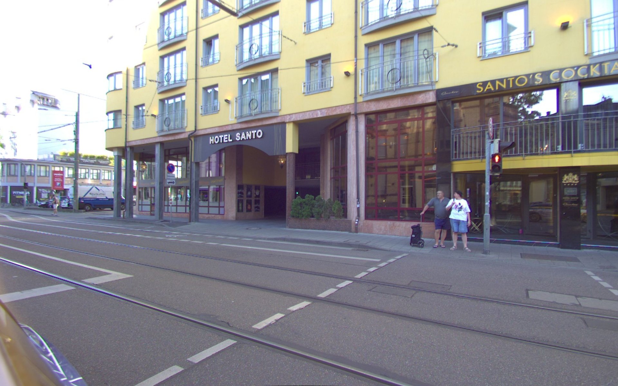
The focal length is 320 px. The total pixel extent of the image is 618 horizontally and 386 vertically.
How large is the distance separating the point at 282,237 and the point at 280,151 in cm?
480

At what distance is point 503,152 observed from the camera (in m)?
8.94

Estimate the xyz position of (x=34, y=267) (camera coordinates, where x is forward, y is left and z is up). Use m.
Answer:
(6.68, 5.61, -1.54)

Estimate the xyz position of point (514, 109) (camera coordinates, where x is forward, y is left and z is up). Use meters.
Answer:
(10.67, -6.98, 2.66)

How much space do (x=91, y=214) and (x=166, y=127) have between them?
16058 mm

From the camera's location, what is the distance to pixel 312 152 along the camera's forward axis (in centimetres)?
2268

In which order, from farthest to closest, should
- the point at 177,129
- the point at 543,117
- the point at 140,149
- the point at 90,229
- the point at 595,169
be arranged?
the point at 140,149, the point at 177,129, the point at 90,229, the point at 595,169, the point at 543,117

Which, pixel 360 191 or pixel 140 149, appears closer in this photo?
pixel 360 191

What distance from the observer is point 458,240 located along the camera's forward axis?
978 centimetres

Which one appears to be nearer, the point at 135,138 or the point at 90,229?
the point at 90,229

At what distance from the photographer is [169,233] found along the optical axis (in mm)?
14953

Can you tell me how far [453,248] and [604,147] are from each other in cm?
472

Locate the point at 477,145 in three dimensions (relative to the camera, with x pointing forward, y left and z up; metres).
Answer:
(11.33, -6.10, 1.58)

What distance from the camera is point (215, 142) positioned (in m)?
17.7

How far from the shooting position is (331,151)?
16.3m

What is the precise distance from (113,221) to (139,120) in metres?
7.06

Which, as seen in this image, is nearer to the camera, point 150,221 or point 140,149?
point 150,221

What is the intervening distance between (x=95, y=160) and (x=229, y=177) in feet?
145

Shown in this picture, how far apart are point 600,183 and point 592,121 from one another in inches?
99.1

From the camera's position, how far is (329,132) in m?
16.3

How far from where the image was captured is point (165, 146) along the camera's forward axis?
74.2ft

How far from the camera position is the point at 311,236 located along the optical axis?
12.3 m

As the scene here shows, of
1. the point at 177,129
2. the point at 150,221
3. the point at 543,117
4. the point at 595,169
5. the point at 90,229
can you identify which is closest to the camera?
the point at 543,117
